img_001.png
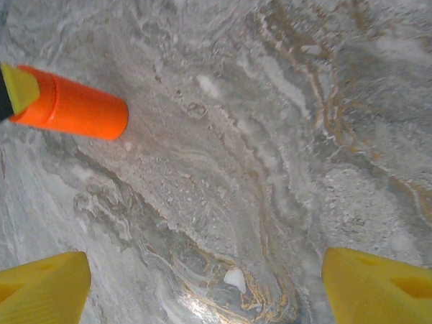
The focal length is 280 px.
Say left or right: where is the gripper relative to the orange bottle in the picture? Right
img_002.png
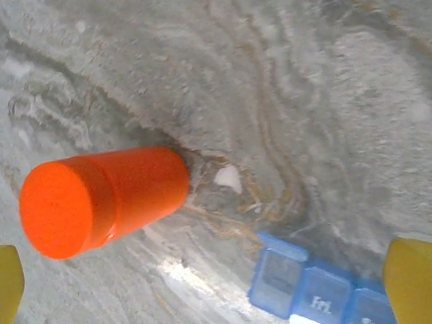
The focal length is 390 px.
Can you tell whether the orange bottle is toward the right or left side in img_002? Left
